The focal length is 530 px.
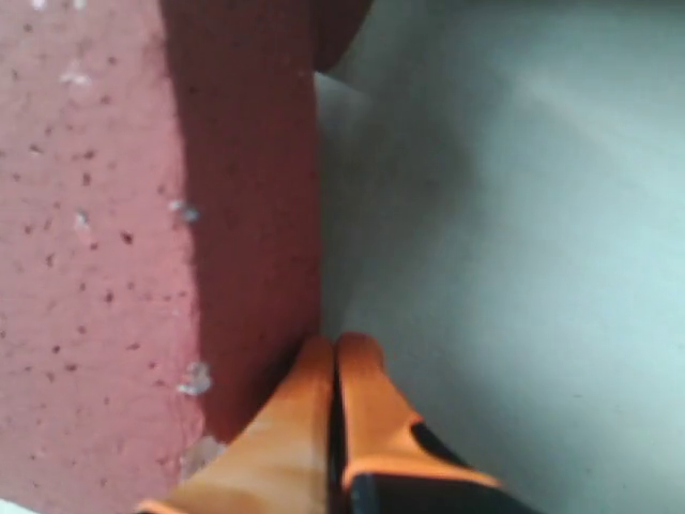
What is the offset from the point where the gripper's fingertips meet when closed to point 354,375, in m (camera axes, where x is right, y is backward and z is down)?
(0.003, 0.024, -0.006)

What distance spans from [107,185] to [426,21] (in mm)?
108

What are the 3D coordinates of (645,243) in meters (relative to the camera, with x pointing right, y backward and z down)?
(0.079, -0.139, 0.002)

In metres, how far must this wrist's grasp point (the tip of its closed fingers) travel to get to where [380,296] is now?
0.04

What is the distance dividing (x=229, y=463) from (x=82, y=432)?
0.05 m

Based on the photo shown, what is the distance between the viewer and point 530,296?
146 mm

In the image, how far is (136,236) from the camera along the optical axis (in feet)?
0.27

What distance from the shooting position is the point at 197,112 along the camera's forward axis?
0.248 feet

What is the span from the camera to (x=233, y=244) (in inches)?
3.45

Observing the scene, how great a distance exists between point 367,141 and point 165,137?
9.0 cm

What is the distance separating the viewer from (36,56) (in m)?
0.08

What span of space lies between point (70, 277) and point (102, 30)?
1.60 inches

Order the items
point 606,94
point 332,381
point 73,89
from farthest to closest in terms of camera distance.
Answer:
point 606,94
point 332,381
point 73,89

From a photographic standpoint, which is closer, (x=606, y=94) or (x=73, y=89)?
(x=73, y=89)

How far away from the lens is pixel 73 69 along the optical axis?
7.5 centimetres

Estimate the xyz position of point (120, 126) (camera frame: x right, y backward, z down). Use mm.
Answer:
(-31, -76, -15)

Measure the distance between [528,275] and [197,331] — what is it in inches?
3.80

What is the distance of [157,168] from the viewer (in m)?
0.08

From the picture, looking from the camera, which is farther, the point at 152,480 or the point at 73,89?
the point at 152,480

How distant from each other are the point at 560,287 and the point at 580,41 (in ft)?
0.22

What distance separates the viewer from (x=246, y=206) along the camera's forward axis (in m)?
0.09

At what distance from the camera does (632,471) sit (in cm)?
14.0

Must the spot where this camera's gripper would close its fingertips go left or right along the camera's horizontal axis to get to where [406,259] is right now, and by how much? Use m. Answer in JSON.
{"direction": "right", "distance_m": 0.020}

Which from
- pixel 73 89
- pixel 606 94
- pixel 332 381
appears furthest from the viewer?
pixel 606 94

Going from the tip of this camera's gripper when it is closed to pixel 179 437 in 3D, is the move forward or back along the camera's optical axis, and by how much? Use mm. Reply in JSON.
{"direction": "back", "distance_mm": 28}

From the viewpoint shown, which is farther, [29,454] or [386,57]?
[386,57]

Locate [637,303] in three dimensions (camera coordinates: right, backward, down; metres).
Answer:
(0.077, -0.139, 0.018)
